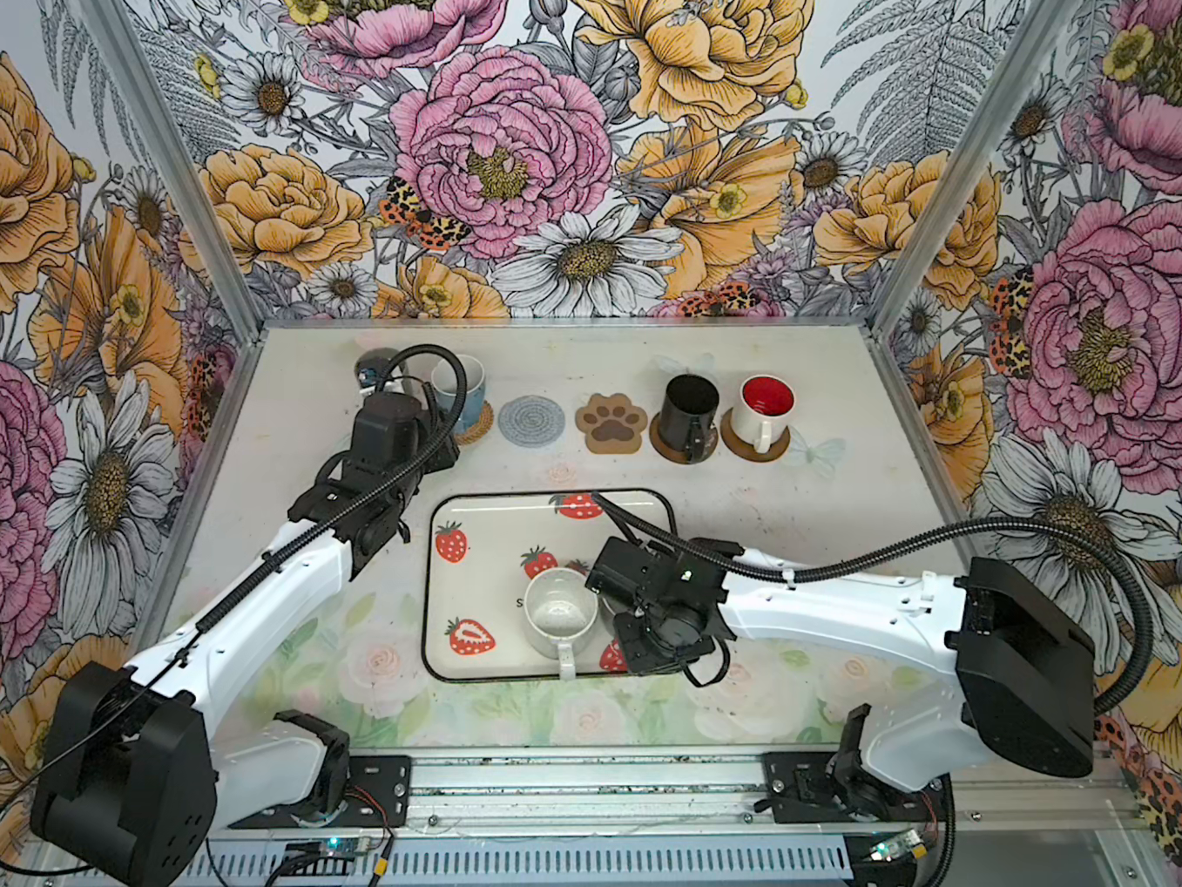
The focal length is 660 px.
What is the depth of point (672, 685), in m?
0.827
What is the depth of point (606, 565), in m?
0.654
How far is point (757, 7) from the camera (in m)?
0.876
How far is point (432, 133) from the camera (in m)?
1.001
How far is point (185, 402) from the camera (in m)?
1.060
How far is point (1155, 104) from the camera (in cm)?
73.1
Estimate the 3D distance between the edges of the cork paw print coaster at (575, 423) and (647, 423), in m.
0.120
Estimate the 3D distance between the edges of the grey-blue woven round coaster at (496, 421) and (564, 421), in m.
0.114
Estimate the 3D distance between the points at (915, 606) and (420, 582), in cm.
63.0
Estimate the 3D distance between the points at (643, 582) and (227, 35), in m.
0.879
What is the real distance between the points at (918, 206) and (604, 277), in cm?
53.3
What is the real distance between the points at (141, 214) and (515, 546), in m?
0.719
